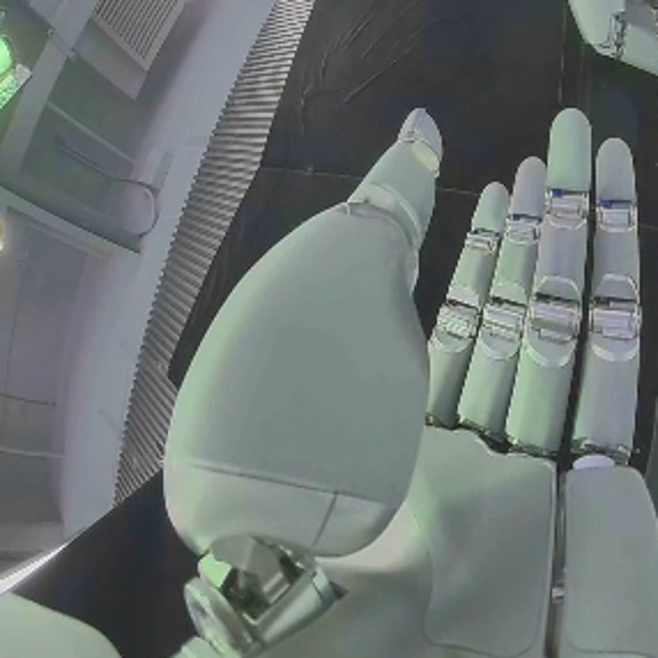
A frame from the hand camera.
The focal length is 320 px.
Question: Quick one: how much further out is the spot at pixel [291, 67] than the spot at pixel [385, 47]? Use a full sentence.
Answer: The additional distance from the camera to the spot at pixel [291, 67], beyond the spot at pixel [385, 47], is 26.7 cm.

